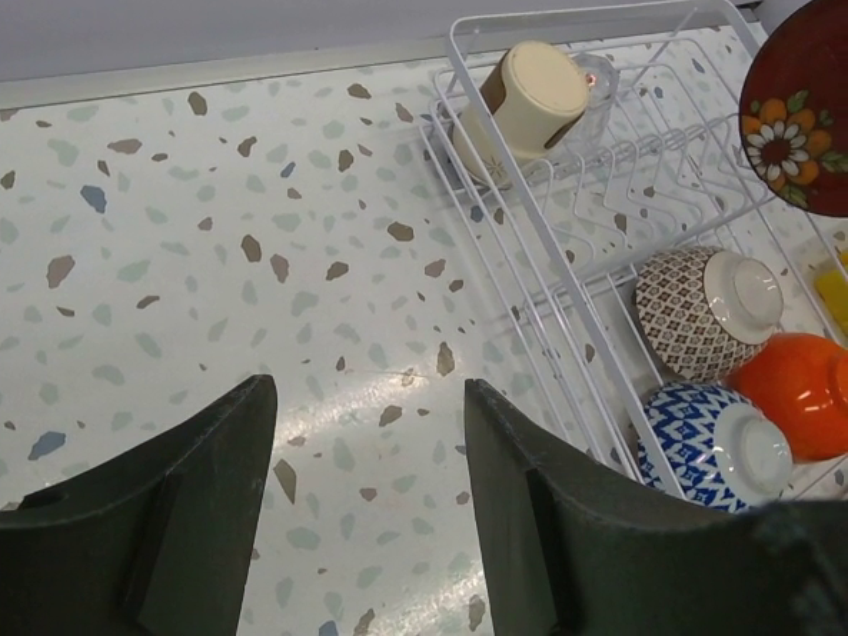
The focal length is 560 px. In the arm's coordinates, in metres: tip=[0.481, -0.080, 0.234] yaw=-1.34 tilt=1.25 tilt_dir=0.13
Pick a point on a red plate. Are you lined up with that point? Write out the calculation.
Red plate: pixel (795, 89)
Going straight down, the gripper lands at: (274, 466)
Offset right in the image ≈ 0.340 m
Offset up in the image ≈ 0.263 m
Image right, in the arm's axes = (cos(yaw), sin(yaw)) = (cos(-1.34), sin(-1.34)) = (0.229, -0.973)
Image up, in the arm's axes = (-sin(yaw), cos(yaw)) = (0.973, 0.229)
Move = offset right × image right + offset up × image up = 0.340 × (0.229, -0.973) + 0.263 × (0.973, 0.229) = (0.334, -0.271) m
Goal = tip + move = (0.481, -0.080) + (0.334, -0.271) = (0.815, -0.351) m
Distance to move = √(0.334² + (-0.271)²) = 0.430 m
Lined up (within 0.02 m)? 0.430 ≥ 0.02, so no
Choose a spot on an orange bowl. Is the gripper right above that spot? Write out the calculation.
Orange bowl: pixel (795, 379)
Going straight down, the gripper lands at: (274, 466)
Offset right in the image ≈ 0.386 m
Offset up in the image ≈ 0.070 m
Image right, in the arm's axes = (cos(yaw), sin(yaw)) = (cos(-1.34), sin(-1.34)) = (0.229, -0.973)
Image up, in the arm's axes = (-sin(yaw), cos(yaw)) = (0.973, 0.229)
Move = offset right × image right + offset up × image up = 0.386 × (0.229, -0.973) + 0.070 × (0.973, 0.229) = (0.157, -0.360) m
Goal = tip + move = (0.481, -0.080) + (0.157, -0.360) = (0.638, -0.440) m
Distance to move = √(0.157² + (-0.360)²) = 0.393 m
Lined up (within 0.02 m)? 0.393 ≥ 0.02, so no
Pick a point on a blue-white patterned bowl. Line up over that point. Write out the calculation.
Blue-white patterned bowl: pixel (728, 456)
Going straight down, the gripper lands at: (274, 466)
Offset right in the image ≈ 0.290 m
Offset up in the image ≈ 0.008 m
Image right, in the arm's axes = (cos(yaw), sin(yaw)) = (cos(-1.34), sin(-1.34)) = (0.229, -0.973)
Image up, in the arm's axes = (-sin(yaw), cos(yaw)) = (0.973, 0.229)
Move = offset right × image right + offset up × image up = 0.290 × (0.229, -0.973) + 0.008 × (0.973, 0.229) = (0.074, -0.280) m
Goal = tip + move = (0.481, -0.080) + (0.074, -0.280) = (0.555, -0.360) m
Distance to move = √(0.074² + (-0.280)²) = 0.290 m
Lined up to begin with (within 0.02 m)? 0.290 ≥ 0.02, so no
